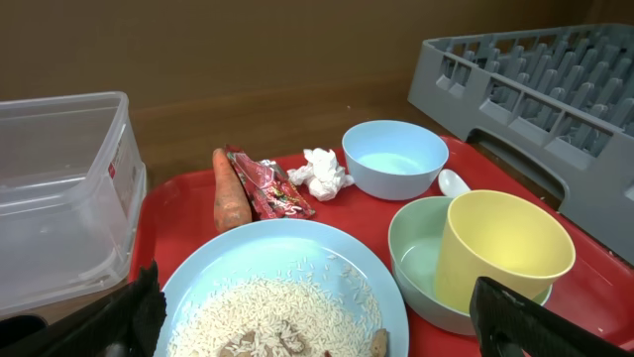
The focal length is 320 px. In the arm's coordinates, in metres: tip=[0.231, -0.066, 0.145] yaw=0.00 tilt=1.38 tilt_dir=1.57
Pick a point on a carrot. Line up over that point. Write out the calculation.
Carrot: pixel (232, 208)
Spot straight below the gripper: below the picture
Gap right in the picture ~ -0.079 m
Gap up in the picture ~ 0.166 m
Picture right, in the arm's axes = (cos(yaw), sin(yaw)) = (cos(0.00), sin(0.00)) = (1.000, 0.000)
Picture up, in the arm's axes = (-sin(yaw), cos(yaw)) = (0.000, 1.000)
Move = gap right * picture right + gap up * picture up = -0.079 * (1.000, 0.000) + 0.166 * (0.000, 1.000) = (-0.079, 0.166) m
New position = tip + move = (0.231, -0.066) + (-0.079, 0.166) = (0.152, 0.100) m
Length of the move = sqrt((-0.079)**2 + 0.166**2) = 0.184 m
Lined up before the move (within 0.02 m)? 0.184 >= 0.02, so no
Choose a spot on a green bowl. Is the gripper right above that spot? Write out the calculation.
Green bowl: pixel (417, 224)
Spot straight below the gripper: below the picture
Gap right in the picture ~ 0.093 m
Gap up in the picture ~ 0.156 m
Picture right, in the arm's axes = (cos(yaw), sin(yaw)) = (cos(0.00), sin(0.00)) = (1.000, 0.000)
Picture up, in the arm's axes = (-sin(yaw), cos(yaw)) = (0.000, 1.000)
Move = gap right * picture right + gap up * picture up = 0.093 * (1.000, 0.000) + 0.156 * (0.000, 1.000) = (0.093, 0.156) m
New position = tip + move = (0.231, -0.066) + (0.093, 0.156) = (0.324, 0.090) m
Length of the move = sqrt(0.093**2 + 0.156**2) = 0.182 m
Lined up (within 0.02 m)? 0.182 >= 0.02, so no
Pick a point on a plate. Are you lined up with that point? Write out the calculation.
Plate: pixel (263, 248)
Spot straight below the gripper: below the picture
Gap right in the picture ~ -0.049 m
Gap up in the picture ~ 0.141 m
Picture right, in the arm's axes = (cos(yaw), sin(yaw)) = (cos(0.00), sin(0.00)) = (1.000, 0.000)
Picture up, in the arm's axes = (-sin(yaw), cos(yaw)) = (0.000, 1.000)
Move = gap right * picture right + gap up * picture up = -0.049 * (1.000, 0.000) + 0.141 * (0.000, 1.000) = (-0.049, 0.141) m
New position = tip + move = (0.231, -0.066) + (-0.049, 0.141) = (0.182, 0.075) m
Length of the move = sqrt((-0.049)**2 + 0.141**2) = 0.149 m
Lined up (within 0.02 m)? 0.149 >= 0.02, so no
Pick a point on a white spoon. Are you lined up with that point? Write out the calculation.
White spoon: pixel (448, 182)
Spot straight below the gripper: below the picture
Gap right in the picture ~ 0.151 m
Gap up in the picture ~ 0.239 m
Picture right, in the arm's axes = (cos(yaw), sin(yaw)) = (cos(0.00), sin(0.00)) = (1.000, 0.000)
Picture up, in the arm's axes = (-sin(yaw), cos(yaw)) = (0.000, 1.000)
Move = gap right * picture right + gap up * picture up = 0.151 * (1.000, 0.000) + 0.239 * (0.000, 1.000) = (0.151, 0.239) m
New position = tip + move = (0.231, -0.066) + (0.151, 0.239) = (0.382, 0.173) m
Length of the move = sqrt(0.151**2 + 0.239**2) = 0.283 m
Lined up (within 0.02 m)? 0.283 >= 0.02, so no
